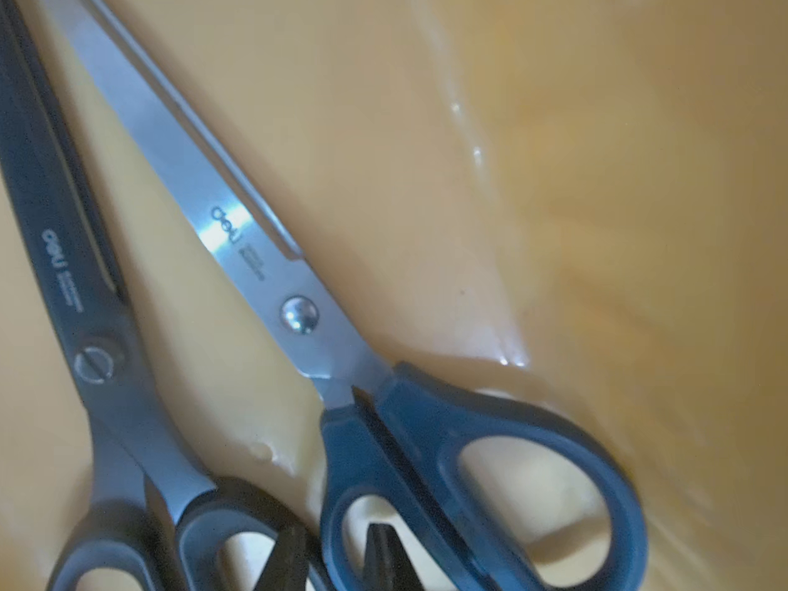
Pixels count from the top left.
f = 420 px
Prompt: Right or left — which way should the gripper go to line up with the scissors seen at (x=139, y=451)?
Response: Left.

Prompt: For the gripper to avoid the scissors seen at (x=139, y=451), is the correct image-space direction down or up?
Response: Down.

Prompt: In the wrist camera image, does the scissors seen at (x=139, y=451) need to be moved right or left to be at the dark blue handle seen at (x=369, y=464)?
Response: Right.

